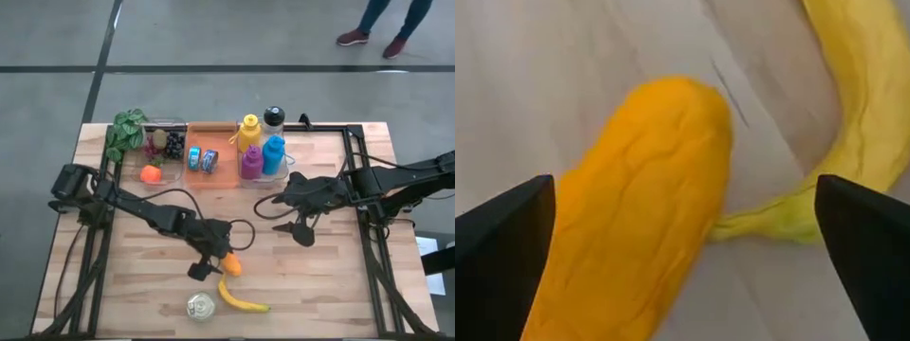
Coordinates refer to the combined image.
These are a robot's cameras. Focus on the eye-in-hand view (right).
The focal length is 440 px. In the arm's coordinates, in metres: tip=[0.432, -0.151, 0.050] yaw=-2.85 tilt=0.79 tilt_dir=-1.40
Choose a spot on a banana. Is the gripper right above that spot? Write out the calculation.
Banana: at (860, 71)
Going straight down, the gripper lands at: (681, 202)
Error right in the picture ≈ 0.079 m
Error up in the picture ≈ 0.059 m
Picture right, in the arm's axes = (cos(yaw), sin(yaw)) = (cos(-2.85), sin(-2.85)) = (-0.958, -0.287)
Picture up, in the arm's axes = (-sin(yaw), cos(yaw)) = (0.287, -0.958)
Move = error right · picture right + error up · picture up = 0.079 · (-0.958, -0.287) + 0.059 · (0.287, -0.958) = (-0.059, -0.079) m
Goal = tip + move = (0.432, -0.151) + (-0.059, -0.079) = (0.373, -0.230) m
Distance to move = √((-0.059)² + (-0.079)²) = 0.099 m
Lined up (within 0.02 m)? 0.099 ≥ 0.02, so no
